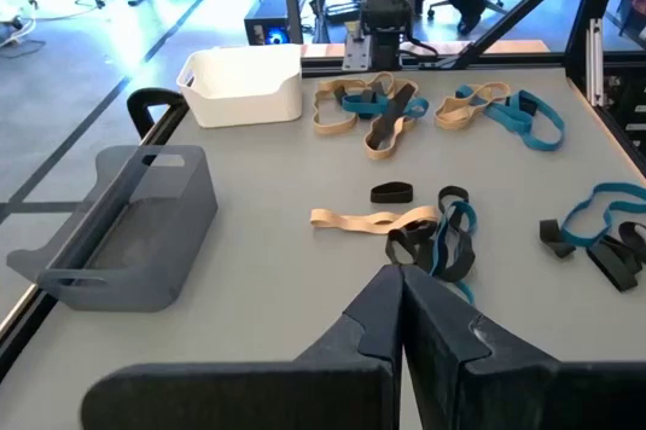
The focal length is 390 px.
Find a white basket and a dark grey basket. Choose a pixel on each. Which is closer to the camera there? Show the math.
White basket: at (237, 81), depth ≈ 73.9 cm
Dark grey basket: at (133, 242), depth ≈ 47.2 cm
Compare the depths: 47.2 < 73.9
Answer: dark grey basket
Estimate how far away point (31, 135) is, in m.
2.263
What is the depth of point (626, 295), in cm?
39.6
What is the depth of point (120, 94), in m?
2.574
